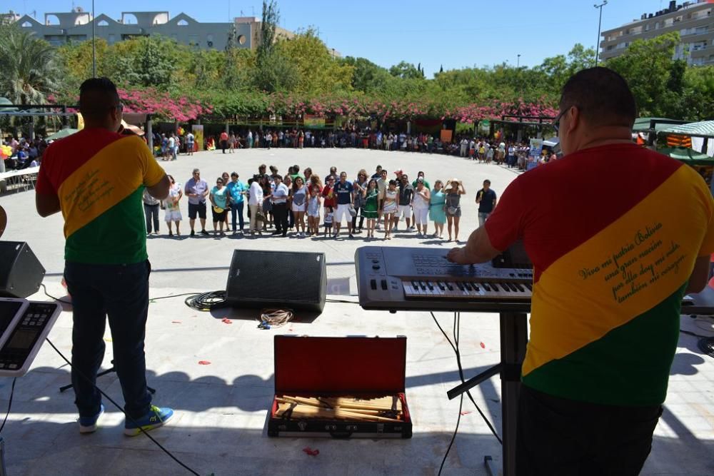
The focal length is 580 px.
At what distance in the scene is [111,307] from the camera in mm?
3256

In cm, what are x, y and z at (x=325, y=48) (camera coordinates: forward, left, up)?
(6531, 358, 2142)

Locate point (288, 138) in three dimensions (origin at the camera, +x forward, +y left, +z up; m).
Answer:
(41.34, 4.87, 7.09)

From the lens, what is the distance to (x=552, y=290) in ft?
5.94

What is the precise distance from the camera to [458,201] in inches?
527

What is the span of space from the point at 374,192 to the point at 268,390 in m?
9.71

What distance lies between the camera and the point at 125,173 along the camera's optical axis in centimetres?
312

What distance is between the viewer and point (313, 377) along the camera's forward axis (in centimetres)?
402

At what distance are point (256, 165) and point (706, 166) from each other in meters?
20.1

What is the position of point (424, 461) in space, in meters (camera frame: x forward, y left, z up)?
(3.48, -0.41, -1.34)

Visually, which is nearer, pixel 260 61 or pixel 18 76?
pixel 18 76

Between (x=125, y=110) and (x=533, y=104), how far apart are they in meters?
27.2

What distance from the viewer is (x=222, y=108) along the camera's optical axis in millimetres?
38406

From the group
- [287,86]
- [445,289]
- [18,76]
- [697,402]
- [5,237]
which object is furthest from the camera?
[287,86]

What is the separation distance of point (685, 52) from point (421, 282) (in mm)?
51289

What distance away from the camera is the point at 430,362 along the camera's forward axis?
495cm

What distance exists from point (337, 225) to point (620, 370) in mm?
12223

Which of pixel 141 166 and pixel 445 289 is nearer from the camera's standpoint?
pixel 445 289

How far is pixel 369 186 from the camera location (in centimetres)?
1387

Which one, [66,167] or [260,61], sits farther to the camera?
[260,61]

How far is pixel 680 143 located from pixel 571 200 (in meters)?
20.6

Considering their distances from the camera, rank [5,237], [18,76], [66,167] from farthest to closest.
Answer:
[18,76]
[5,237]
[66,167]

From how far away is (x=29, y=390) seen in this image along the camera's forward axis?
13.9 feet
